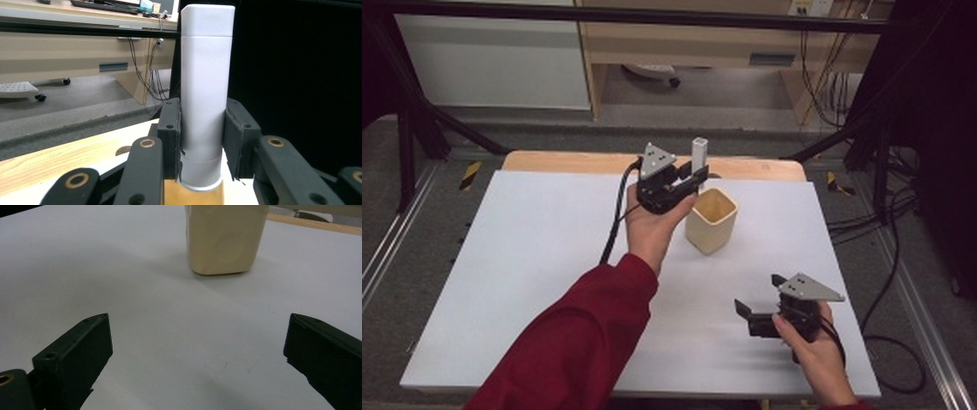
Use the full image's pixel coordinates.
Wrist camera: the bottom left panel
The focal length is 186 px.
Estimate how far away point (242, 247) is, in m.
0.208
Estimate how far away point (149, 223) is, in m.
0.374
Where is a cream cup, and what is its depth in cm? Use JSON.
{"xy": [223, 237], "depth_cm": 19.8}
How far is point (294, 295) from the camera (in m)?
0.207
